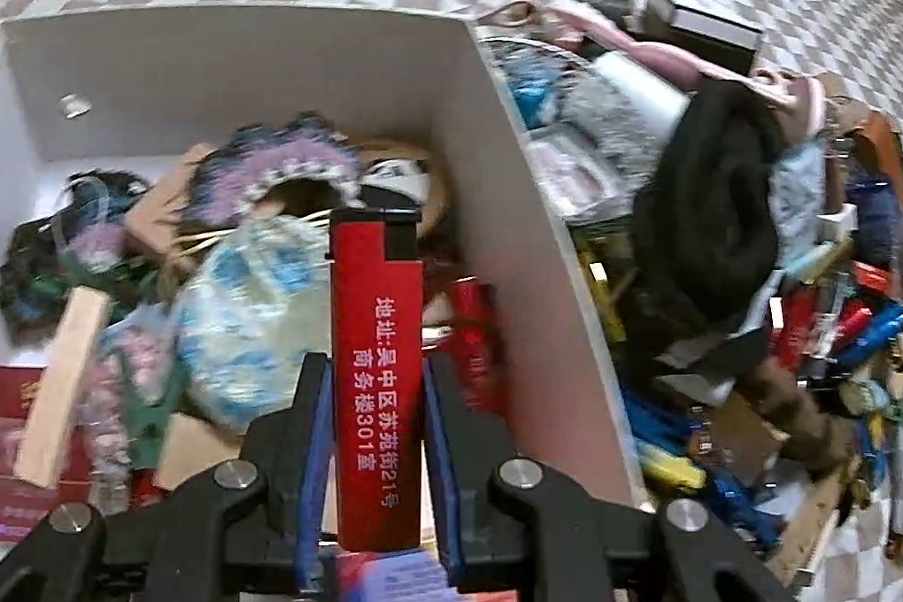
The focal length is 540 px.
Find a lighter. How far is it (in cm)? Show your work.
Pixel: (375, 274)
Endpoints: (333, 380), (421, 380)
Span in pixels = 421 − 333 = 88 px
Actual span ≈ 1.8 cm
Distance from the camera = focal length × actual span / span in pixels = 540 × 1.8 / 88 = 11.0 cm
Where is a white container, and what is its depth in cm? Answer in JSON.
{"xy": [173, 79], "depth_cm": 28.0}
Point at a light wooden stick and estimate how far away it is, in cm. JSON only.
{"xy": [50, 414], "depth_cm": 20.1}
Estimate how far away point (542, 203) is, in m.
0.219
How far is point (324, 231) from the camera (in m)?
0.241
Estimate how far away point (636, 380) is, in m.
0.272
